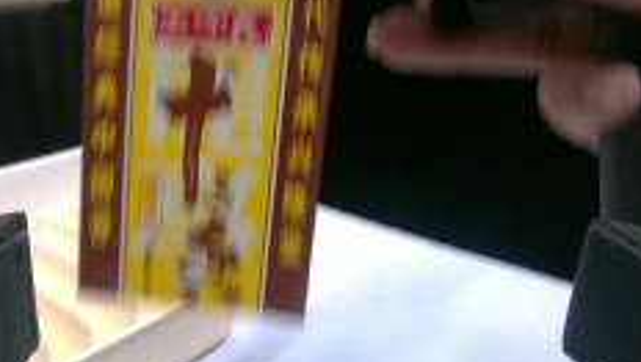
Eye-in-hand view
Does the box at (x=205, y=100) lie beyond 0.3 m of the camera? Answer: no
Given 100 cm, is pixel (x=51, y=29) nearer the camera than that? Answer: no
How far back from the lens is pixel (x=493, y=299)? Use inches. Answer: approx. 17.0 in
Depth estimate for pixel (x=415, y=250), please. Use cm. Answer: approx. 49.6 cm
